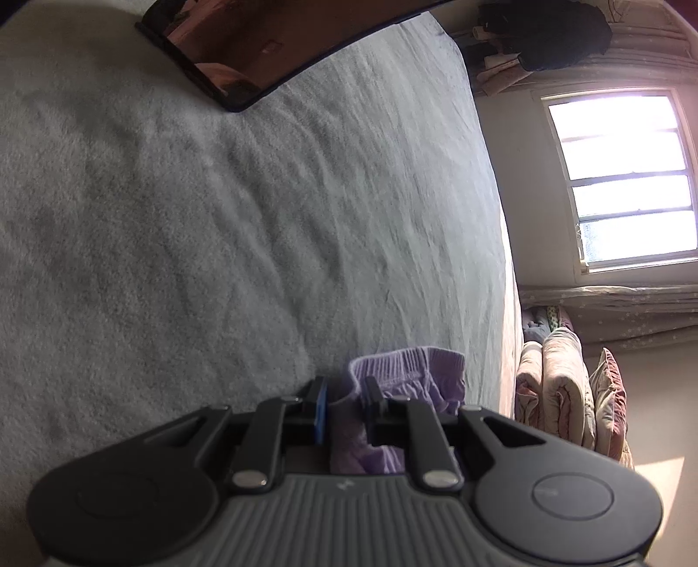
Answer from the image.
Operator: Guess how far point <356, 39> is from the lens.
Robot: 10.8 centimeters.
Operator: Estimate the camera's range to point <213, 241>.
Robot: 12.3 centimeters.
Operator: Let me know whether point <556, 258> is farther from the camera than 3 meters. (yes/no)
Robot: No.
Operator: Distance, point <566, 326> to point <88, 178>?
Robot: 229.8 centimeters.
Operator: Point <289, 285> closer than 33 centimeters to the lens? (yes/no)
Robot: Yes.
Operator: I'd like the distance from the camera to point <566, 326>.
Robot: 177.7 centimeters.
